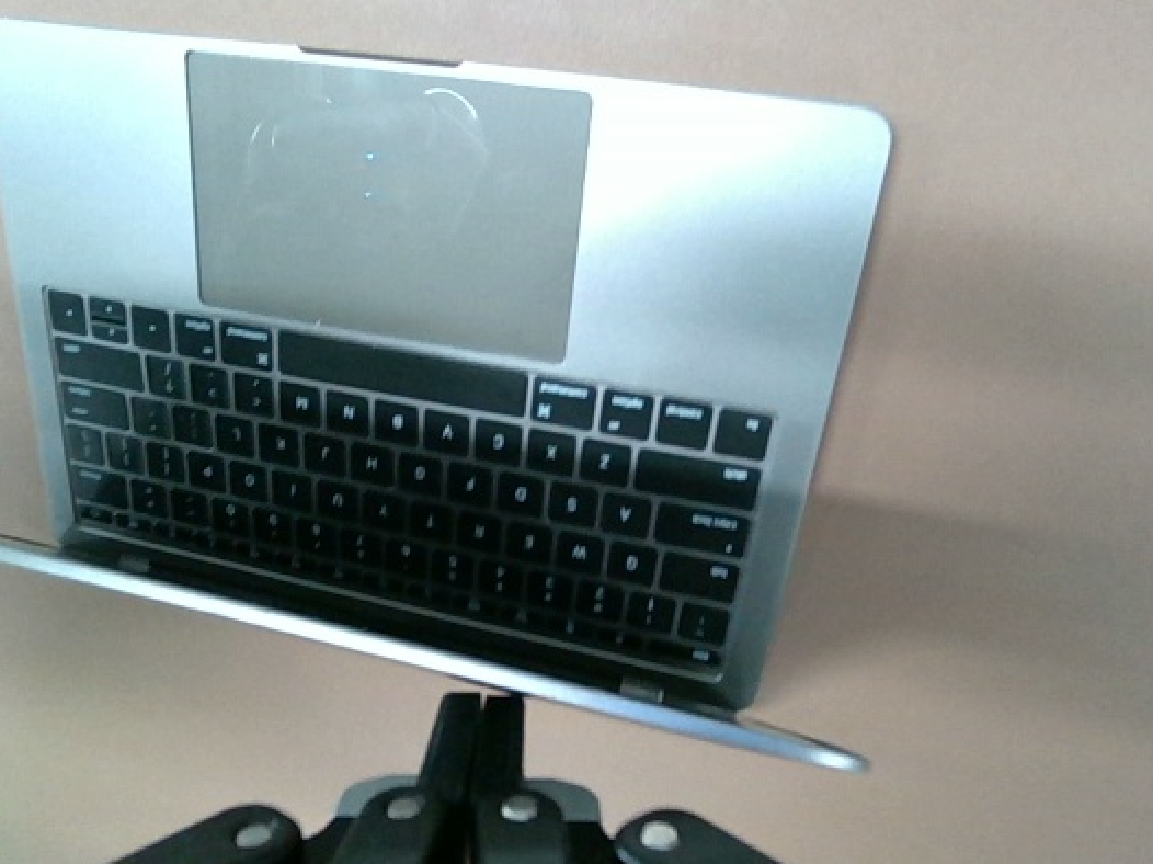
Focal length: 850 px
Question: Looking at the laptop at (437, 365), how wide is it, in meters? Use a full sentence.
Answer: For the laptop at (437, 365), the width is 0.207 meters.

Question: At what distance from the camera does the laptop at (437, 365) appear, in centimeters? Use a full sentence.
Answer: The estimated depth of the laptop at (437, 365) from the camera is 29.0 centimeters.

